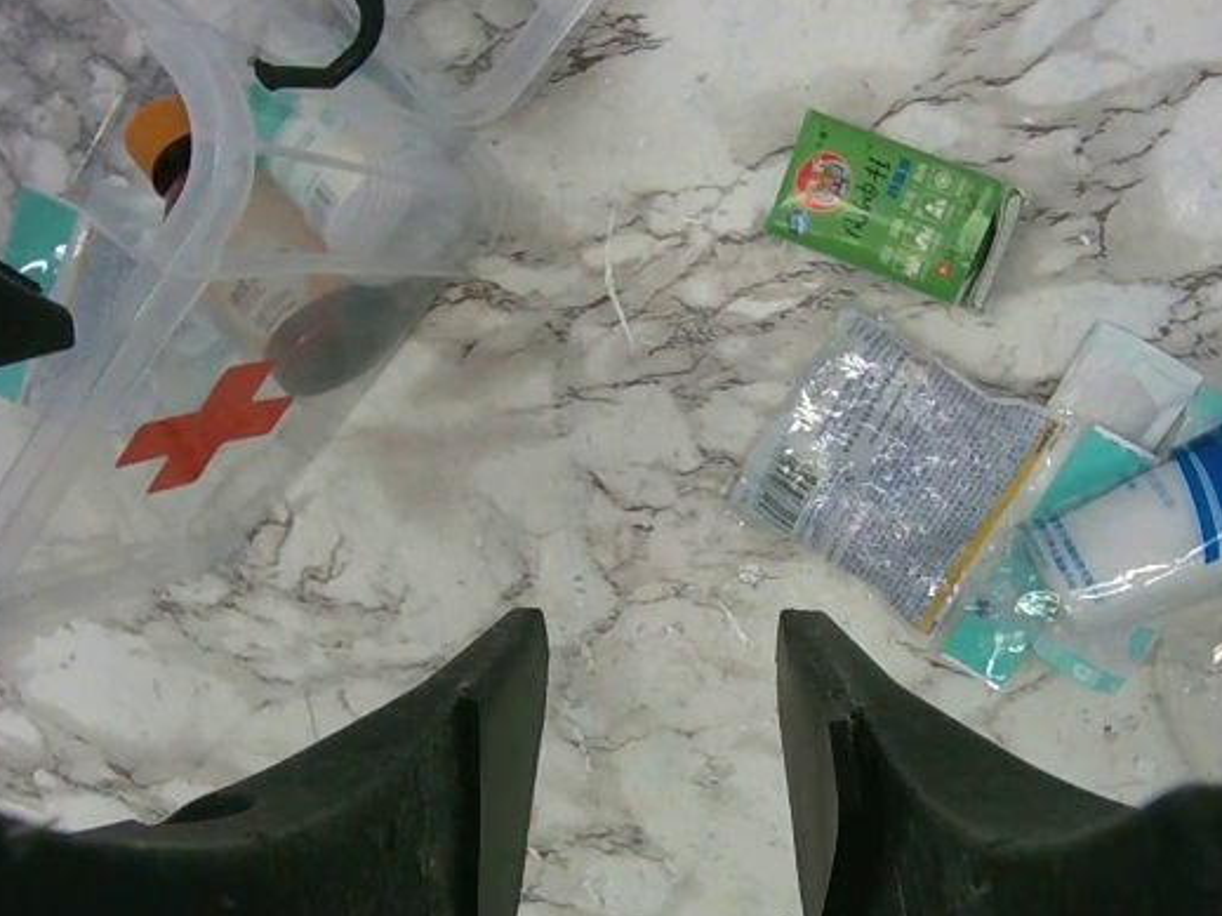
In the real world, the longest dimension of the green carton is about 2.4 inches.
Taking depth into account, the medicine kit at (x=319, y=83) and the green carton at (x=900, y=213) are 5.7 inches apart.
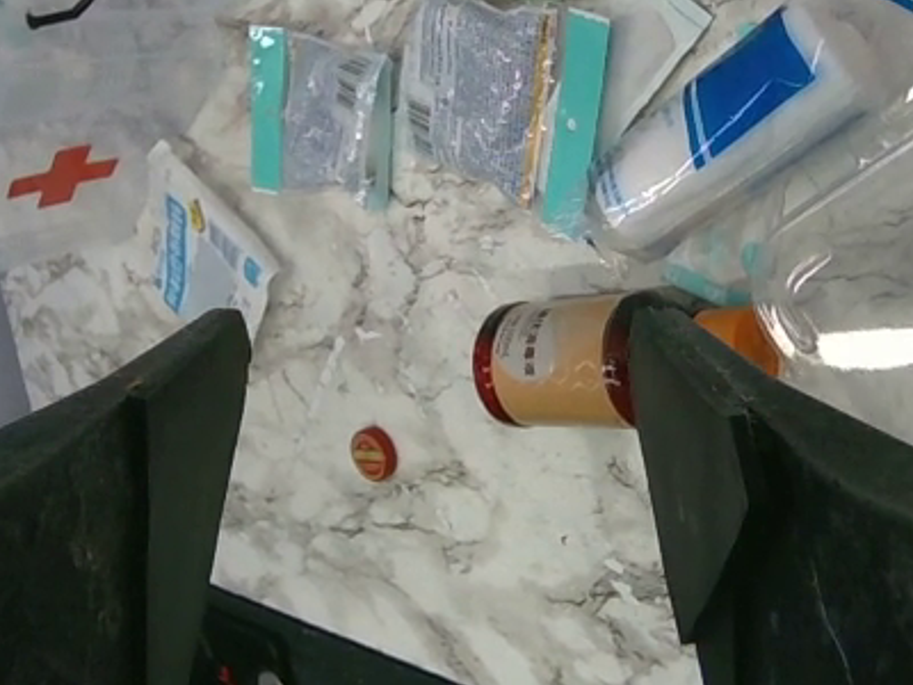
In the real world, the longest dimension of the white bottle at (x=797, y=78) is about 3.5 inches.
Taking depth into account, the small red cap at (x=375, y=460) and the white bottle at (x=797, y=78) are 11.2 inches apart.
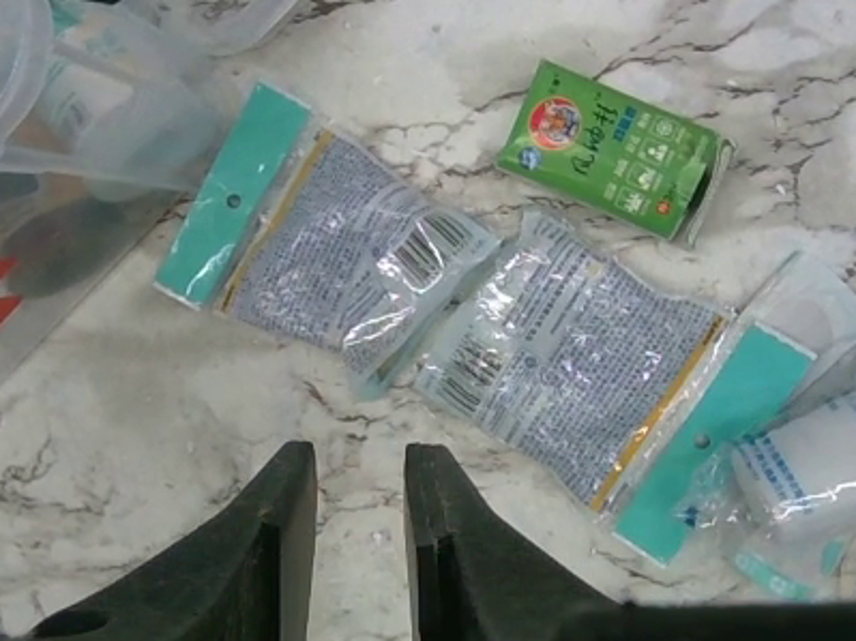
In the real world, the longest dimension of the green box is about 2.3 inches.
